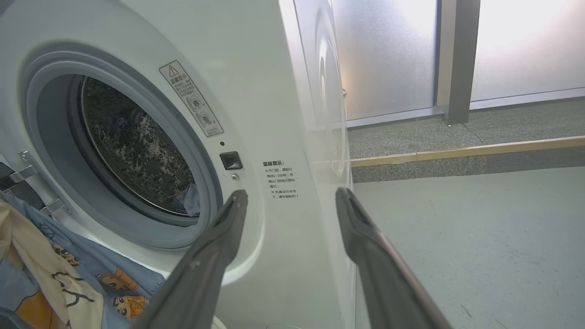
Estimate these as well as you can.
ok so point (x=468, y=159) and point (x=454, y=118), which one is further away from the camera in this shot
=> point (x=454, y=118)
Can you tell me which is farther away, point (x=407, y=37) or point (x=328, y=261)?
=> point (x=407, y=37)
Between point (x=407, y=37) and point (x=390, y=55), how far is it in metres?
=> around 0.096m
Compare the depth of point (x=198, y=94) and point (x=390, y=55); which is closer to the camera?
=> point (x=198, y=94)
How far is point (x=377, y=280) from where the picture was taken in metres?
=> around 0.067m
